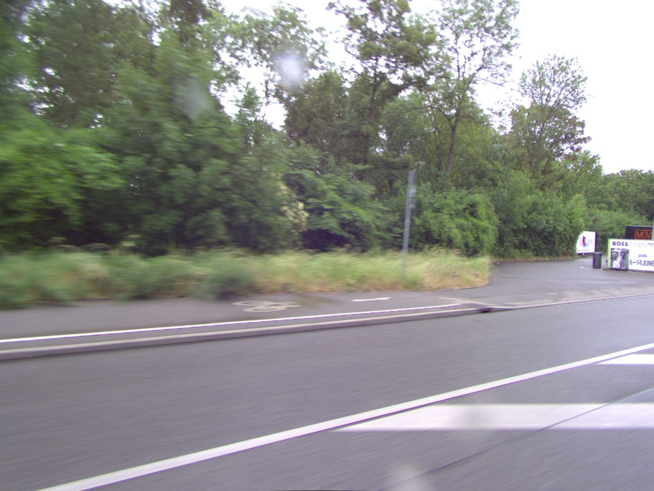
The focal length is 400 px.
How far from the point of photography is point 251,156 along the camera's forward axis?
12169 millimetres

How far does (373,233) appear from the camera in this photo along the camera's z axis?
22.3 metres

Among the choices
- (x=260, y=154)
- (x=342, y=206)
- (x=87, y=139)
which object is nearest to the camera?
(x=87, y=139)

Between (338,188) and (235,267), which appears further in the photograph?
(338,188)

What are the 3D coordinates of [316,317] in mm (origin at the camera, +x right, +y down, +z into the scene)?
(-204, 1276, 7415)

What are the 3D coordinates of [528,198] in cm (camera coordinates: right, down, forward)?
(1825, -409, 3671)

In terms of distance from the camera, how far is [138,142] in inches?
475

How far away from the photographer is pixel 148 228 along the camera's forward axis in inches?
482

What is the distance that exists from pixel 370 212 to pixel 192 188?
9191 millimetres

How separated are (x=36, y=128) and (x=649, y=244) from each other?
30362mm

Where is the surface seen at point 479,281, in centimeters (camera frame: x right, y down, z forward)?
(574, 130, 1524)

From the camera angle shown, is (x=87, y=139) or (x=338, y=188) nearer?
(x=87, y=139)

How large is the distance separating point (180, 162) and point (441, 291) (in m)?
8.15

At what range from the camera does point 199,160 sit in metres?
11.9

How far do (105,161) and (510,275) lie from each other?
1650 centimetres

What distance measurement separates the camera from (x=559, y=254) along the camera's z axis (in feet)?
130

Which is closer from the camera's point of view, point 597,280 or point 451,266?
point 451,266

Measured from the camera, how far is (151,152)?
39.8 ft

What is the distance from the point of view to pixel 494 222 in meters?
32.3

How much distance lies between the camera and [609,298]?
12.2m

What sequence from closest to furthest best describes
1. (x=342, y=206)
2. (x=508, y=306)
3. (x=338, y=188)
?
(x=508, y=306) < (x=342, y=206) < (x=338, y=188)

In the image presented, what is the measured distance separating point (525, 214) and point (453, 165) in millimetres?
7744

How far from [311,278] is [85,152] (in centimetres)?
694
